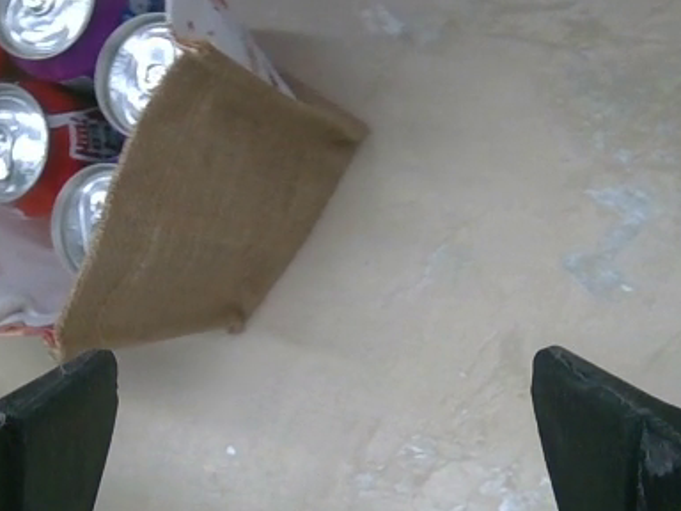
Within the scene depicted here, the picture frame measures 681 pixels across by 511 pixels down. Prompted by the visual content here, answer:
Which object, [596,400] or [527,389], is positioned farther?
[527,389]

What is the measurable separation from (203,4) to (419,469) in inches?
10.22

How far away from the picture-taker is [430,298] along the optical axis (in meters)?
0.380

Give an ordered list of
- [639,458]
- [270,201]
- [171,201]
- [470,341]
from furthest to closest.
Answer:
1. [470,341]
2. [270,201]
3. [171,201]
4. [639,458]

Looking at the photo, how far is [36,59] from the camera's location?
31.0 cm

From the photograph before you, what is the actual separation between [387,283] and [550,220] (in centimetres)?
9.2

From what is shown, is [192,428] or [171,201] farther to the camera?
[192,428]

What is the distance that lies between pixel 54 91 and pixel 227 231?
0.100 meters

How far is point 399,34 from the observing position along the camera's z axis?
0.385 metres

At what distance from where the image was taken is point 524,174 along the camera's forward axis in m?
0.368

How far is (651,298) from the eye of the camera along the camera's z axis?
13.85 inches

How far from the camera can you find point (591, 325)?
1.178ft

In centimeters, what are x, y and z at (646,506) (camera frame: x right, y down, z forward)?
(4.2, 3.4, 9.4)

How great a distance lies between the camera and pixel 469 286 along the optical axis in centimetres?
37.5

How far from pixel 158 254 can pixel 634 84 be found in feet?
0.813

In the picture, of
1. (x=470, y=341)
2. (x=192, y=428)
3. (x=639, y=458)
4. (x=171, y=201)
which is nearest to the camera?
(x=639, y=458)

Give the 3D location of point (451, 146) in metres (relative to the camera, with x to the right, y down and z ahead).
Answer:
(0.059, -0.058, 0.377)

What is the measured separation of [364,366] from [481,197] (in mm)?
112

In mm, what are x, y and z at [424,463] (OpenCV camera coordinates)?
(46, 115, 380)

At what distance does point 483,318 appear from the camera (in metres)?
0.373

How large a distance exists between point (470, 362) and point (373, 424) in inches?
2.56

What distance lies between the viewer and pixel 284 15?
1.317 feet
